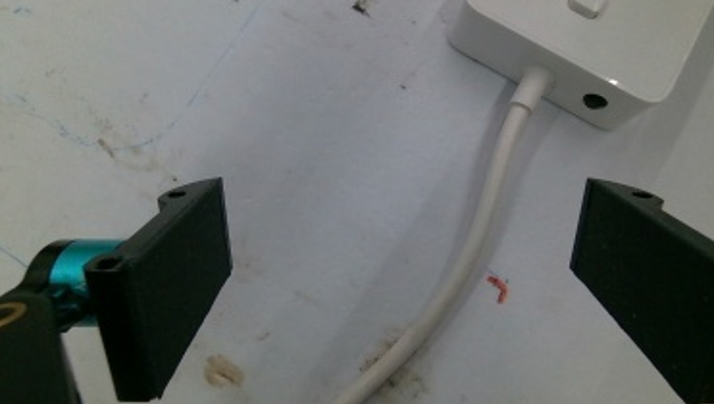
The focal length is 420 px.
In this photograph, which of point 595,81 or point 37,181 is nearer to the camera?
point 595,81

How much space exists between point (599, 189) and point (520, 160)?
8.2 cm

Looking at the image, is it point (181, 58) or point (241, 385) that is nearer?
point (241, 385)

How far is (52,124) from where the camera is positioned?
0.18m

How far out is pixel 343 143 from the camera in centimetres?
17.9

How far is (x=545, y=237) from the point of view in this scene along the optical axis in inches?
6.76

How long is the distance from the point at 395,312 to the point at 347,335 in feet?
0.07

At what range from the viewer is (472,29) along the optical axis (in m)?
0.17

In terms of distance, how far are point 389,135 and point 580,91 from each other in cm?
7.8

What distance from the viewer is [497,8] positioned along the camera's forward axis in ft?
0.51

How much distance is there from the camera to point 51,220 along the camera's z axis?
0.18m

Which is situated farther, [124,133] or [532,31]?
[124,133]

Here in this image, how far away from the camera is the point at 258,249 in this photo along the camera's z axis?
6.80 inches

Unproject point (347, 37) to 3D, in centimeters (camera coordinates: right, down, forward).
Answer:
(-0.4, -7.4, 18.7)

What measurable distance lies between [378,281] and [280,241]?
43 millimetres

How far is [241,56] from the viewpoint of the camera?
0.19 metres

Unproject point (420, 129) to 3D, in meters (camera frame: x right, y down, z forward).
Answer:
(0.027, -0.031, 0.180)
